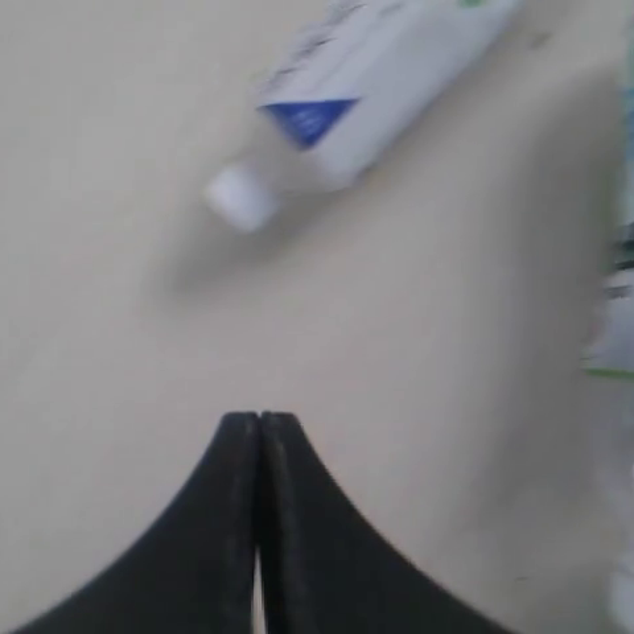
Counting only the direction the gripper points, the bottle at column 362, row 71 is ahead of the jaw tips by 6.5 in.
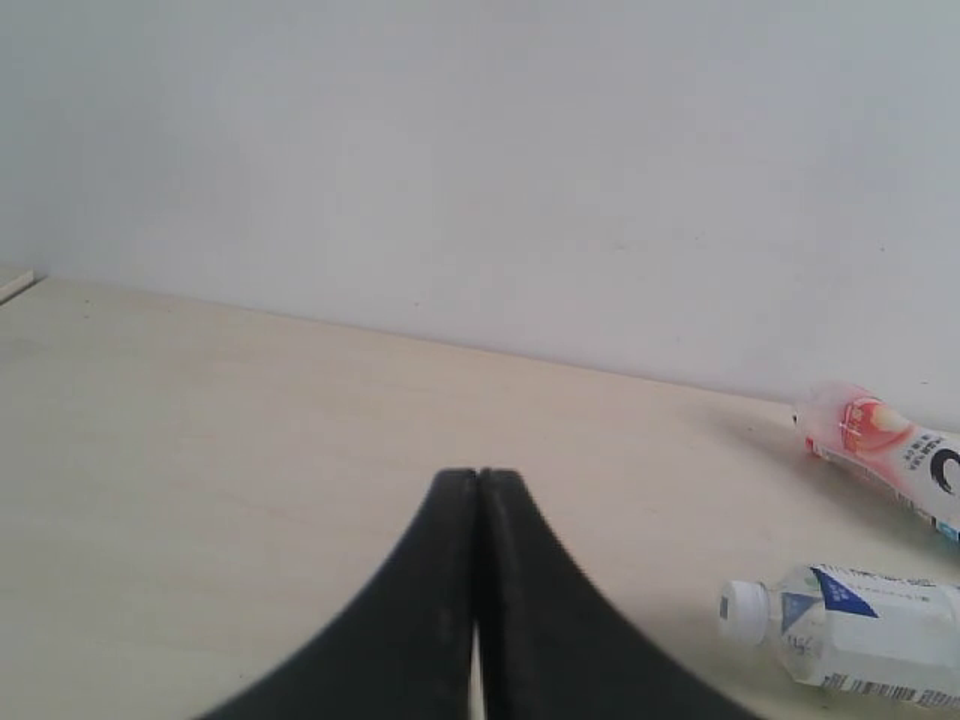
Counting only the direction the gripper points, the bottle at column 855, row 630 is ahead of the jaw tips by 7.6 in.
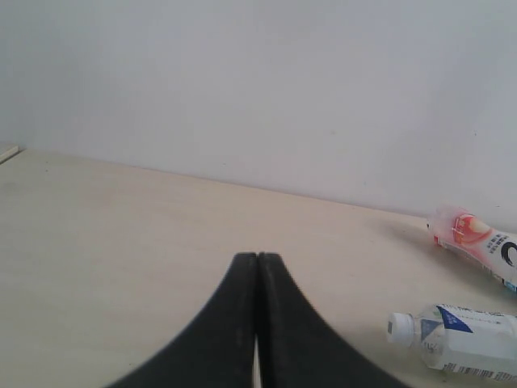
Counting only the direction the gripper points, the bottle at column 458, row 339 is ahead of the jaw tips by 7.6 in.
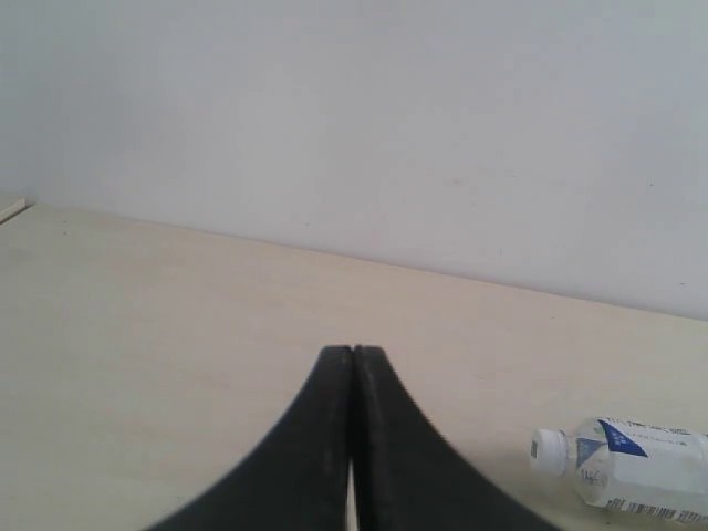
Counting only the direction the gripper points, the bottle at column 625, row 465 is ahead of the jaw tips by 7.5 in.
